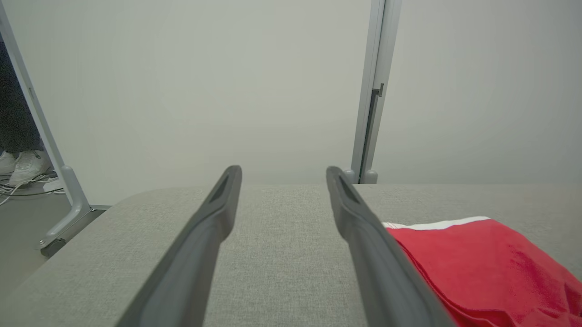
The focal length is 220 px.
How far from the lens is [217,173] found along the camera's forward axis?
0.727 metres

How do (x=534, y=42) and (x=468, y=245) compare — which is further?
(x=534, y=42)

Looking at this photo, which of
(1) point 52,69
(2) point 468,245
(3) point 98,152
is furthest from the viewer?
(3) point 98,152

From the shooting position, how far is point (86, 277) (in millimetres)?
236

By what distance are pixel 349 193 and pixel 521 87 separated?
78.7 cm

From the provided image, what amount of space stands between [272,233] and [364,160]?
19.21 inches

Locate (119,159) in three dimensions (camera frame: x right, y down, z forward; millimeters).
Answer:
(-567, 7, 729)

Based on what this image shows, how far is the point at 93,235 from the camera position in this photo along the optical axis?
0.304 m

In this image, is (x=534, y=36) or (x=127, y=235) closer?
(x=127, y=235)

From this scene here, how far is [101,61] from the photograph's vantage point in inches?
23.53

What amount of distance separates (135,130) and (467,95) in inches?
37.95

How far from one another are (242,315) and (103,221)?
0.952 feet

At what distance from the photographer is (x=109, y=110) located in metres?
0.657

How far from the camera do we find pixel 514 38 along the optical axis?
0.518 metres

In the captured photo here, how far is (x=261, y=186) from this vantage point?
15.97 inches

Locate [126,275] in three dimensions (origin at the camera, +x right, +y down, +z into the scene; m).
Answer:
(-0.177, 0.129, 0.234)

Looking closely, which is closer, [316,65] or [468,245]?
[468,245]

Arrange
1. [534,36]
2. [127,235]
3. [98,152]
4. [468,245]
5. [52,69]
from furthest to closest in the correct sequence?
[98,152] > [52,69] > [534,36] > [127,235] > [468,245]

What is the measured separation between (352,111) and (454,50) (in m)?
0.286

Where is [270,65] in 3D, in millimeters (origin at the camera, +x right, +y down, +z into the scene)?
(-51, -240, 581)

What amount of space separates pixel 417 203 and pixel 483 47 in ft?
1.608

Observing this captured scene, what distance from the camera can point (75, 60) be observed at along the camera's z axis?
598 millimetres

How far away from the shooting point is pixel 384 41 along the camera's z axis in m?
0.547
